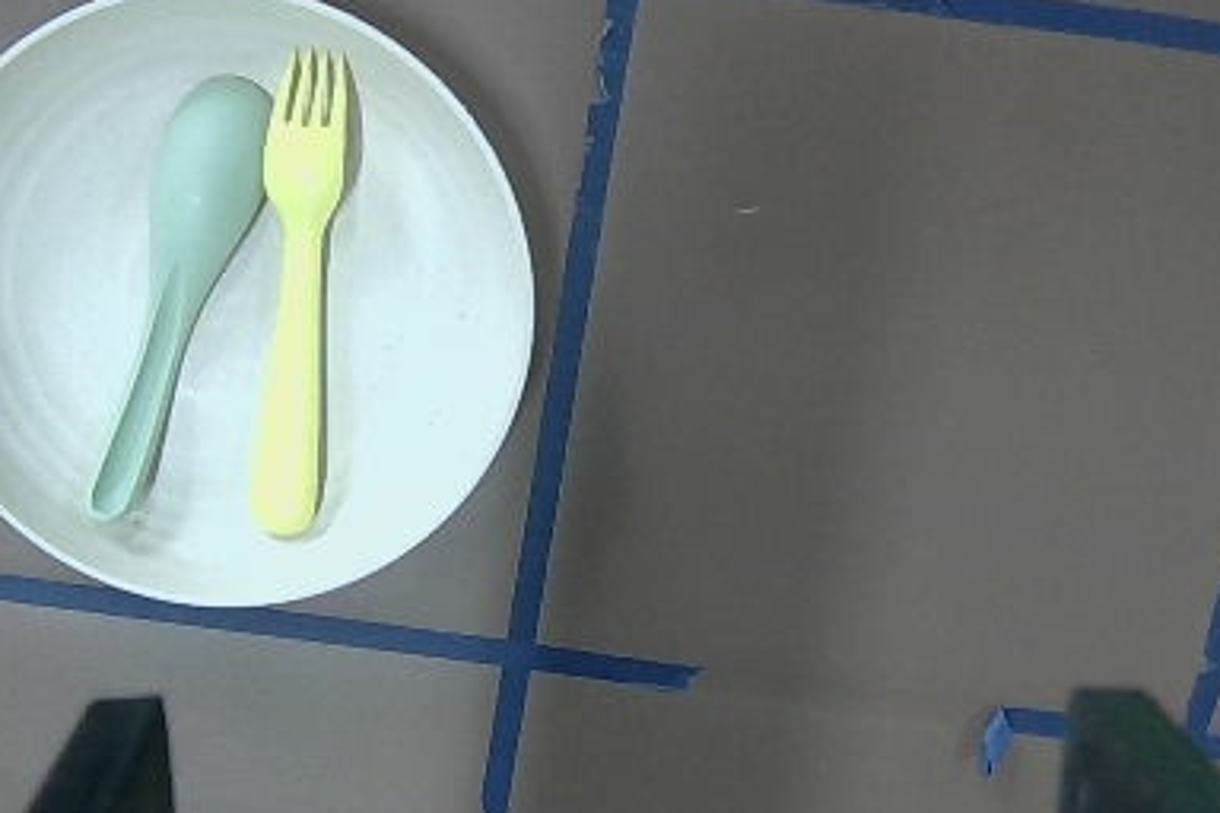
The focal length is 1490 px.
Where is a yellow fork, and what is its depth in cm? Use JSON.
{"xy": [312, 103], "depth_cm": 46.1}
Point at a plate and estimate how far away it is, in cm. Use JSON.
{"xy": [23, 239], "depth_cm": 48.1}
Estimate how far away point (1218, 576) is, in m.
0.507
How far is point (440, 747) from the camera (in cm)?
52.5
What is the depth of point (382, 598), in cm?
51.4
